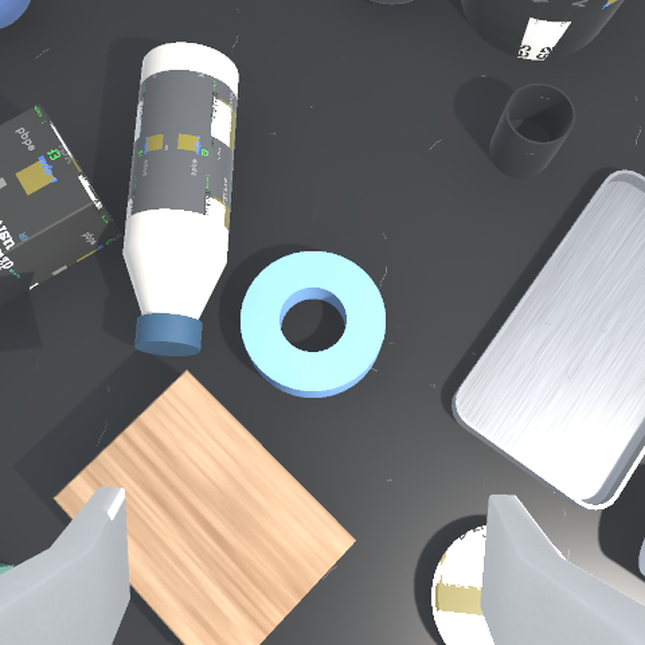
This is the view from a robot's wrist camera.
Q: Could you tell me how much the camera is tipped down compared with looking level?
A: 75°.
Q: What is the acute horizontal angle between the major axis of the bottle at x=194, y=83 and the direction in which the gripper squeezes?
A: 89°.
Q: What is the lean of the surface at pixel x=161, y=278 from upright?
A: 68°.
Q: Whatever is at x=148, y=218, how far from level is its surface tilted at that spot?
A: 21°.
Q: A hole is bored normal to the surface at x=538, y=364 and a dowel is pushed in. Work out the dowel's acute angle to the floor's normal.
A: 0°.
